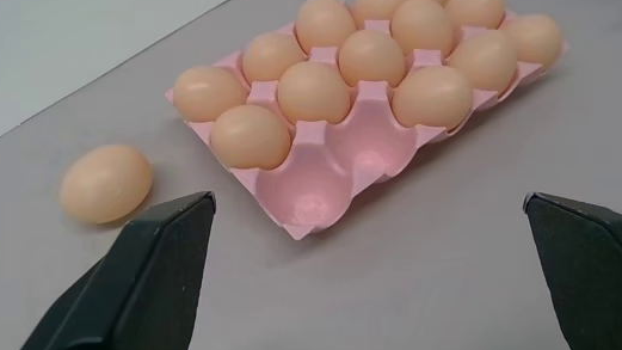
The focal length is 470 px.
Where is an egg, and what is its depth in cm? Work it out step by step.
Location: (109, 179)
Edge pixels: (106, 146), (106, 221)
Size in the image = 221 - 146 = 75 px
Actual size: about 3.9 cm
Depth = focal length * actual size / size in the image = 470 * 3.9 / 75 = 24.4 cm
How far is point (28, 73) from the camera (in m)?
0.339
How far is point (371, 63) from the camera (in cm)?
27.0
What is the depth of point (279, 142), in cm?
24.7
